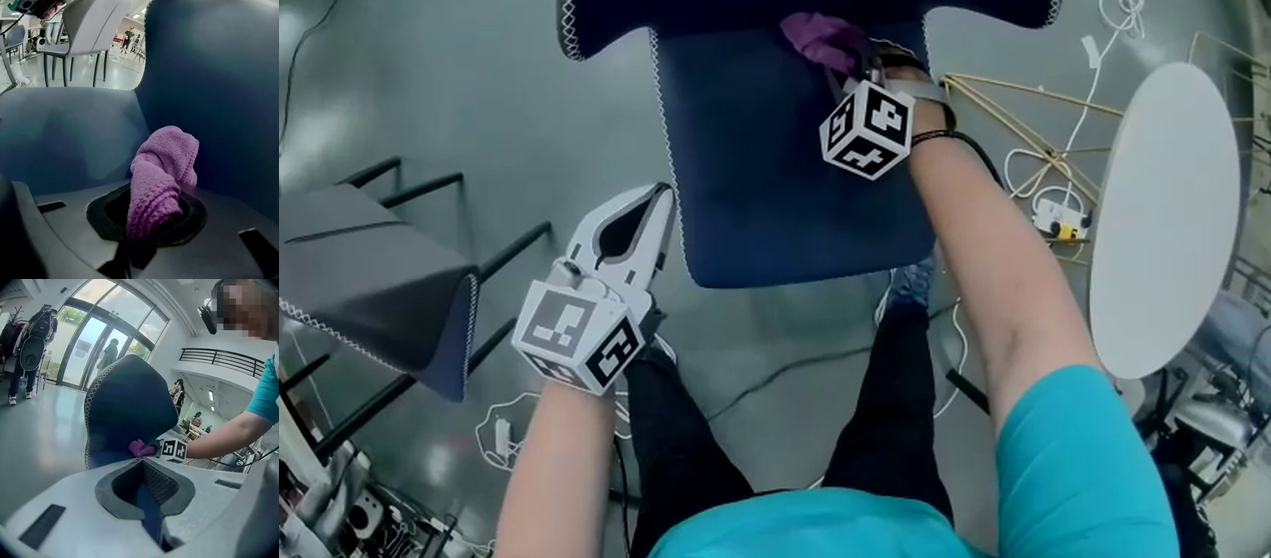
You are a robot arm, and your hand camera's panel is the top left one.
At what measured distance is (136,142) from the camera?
147 mm

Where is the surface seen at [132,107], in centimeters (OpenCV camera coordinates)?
(-1.5, -6.9, 18.6)

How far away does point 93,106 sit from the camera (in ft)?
0.514

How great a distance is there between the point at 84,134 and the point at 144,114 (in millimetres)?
117

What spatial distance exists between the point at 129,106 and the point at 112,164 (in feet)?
0.406

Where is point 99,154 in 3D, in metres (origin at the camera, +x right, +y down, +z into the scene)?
(-0.055, 0.021, 0.119)

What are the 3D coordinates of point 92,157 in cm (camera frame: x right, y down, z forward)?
(-6.3, 2.4, 11.3)

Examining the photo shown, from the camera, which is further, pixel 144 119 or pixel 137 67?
pixel 137 67

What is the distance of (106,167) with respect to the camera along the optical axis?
11.4cm

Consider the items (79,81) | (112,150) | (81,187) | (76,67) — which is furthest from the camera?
(76,67)

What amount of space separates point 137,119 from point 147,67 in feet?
0.389

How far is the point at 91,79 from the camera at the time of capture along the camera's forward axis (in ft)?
3.083

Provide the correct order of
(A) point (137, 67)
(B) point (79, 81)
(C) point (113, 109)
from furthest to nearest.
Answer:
(A) point (137, 67), (B) point (79, 81), (C) point (113, 109)

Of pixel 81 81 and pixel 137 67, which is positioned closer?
pixel 81 81

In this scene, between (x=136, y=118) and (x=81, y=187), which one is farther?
(x=136, y=118)

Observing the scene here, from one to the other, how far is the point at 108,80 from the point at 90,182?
1341 mm

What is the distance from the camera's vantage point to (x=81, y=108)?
0.145 meters

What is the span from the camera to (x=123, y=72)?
1.391 m

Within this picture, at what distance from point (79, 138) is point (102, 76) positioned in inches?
54.34

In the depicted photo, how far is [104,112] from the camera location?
157 millimetres

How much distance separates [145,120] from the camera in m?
0.179

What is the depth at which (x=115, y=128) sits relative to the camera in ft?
0.486

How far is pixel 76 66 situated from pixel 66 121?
5.456ft
